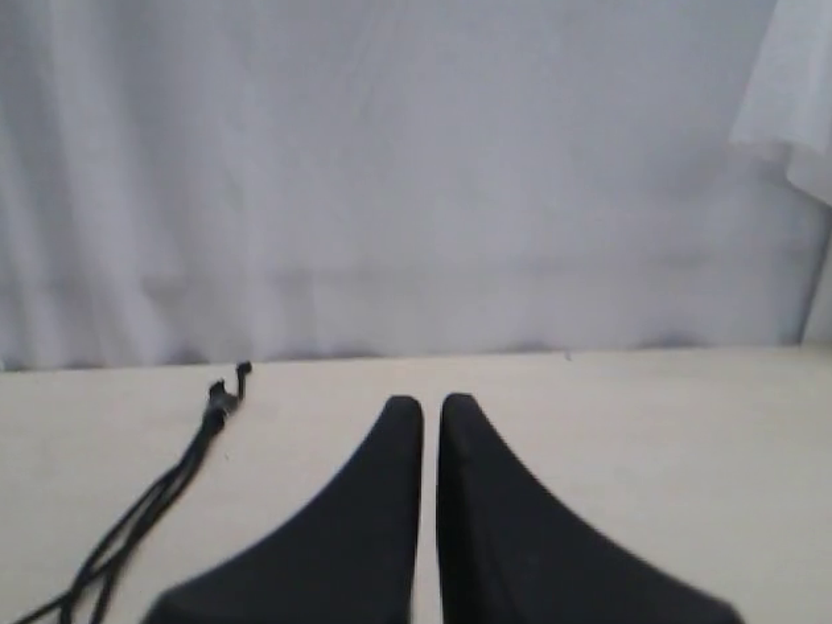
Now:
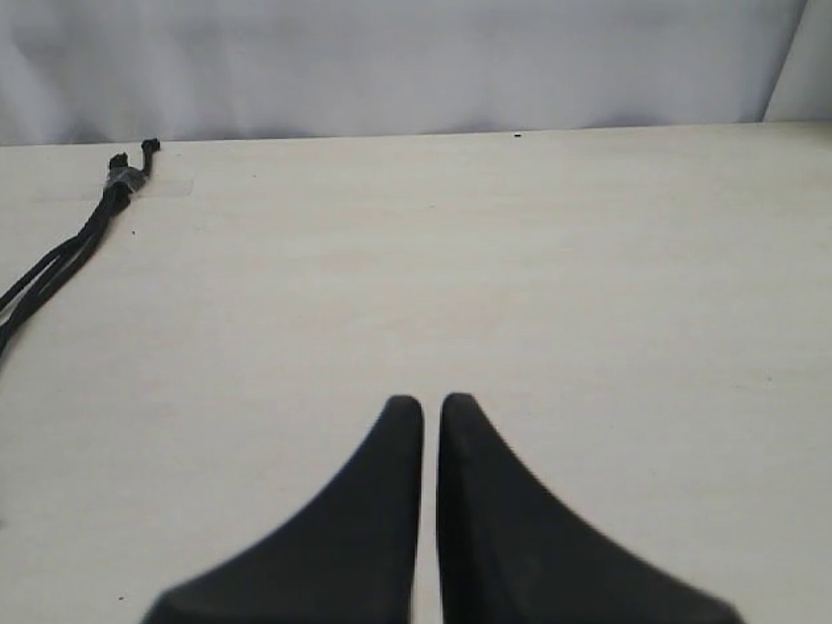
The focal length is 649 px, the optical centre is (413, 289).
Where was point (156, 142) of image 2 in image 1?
[249, 365]
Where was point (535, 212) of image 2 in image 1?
[586, 440]
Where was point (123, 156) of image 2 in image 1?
[221, 383]
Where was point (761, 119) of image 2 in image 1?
[799, 342]
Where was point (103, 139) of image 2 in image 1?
[204, 360]
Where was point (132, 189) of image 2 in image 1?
[227, 412]
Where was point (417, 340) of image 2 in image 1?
hidden
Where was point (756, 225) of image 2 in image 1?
[799, 460]
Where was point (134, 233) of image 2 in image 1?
[227, 458]
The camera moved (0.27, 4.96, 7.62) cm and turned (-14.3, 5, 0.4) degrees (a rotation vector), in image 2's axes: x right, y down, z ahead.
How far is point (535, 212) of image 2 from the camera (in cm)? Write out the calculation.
Match in image 1: (586, 440)
Lens distortion: small
Corrected for the turn = (586, 440) rotated by (14.3, -5, -0.4) degrees = (523, 273)
Parallax in y = 273 - 212 = 61 px
Pixels from centre = 273 - 289 = -16 px
Depth = (focal length * move down - pixels from centre * move ahead) / parallax = (649 * 4.96 - (-16) * 7.62) / 61 = (3219.04 - (-121.92)) / 61 = 3340.96 / 61 = 54.8 cm
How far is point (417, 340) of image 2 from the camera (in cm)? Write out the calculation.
Match in image 1: hidden, so can't triangulate
Estimated depth: about 41.7 cm
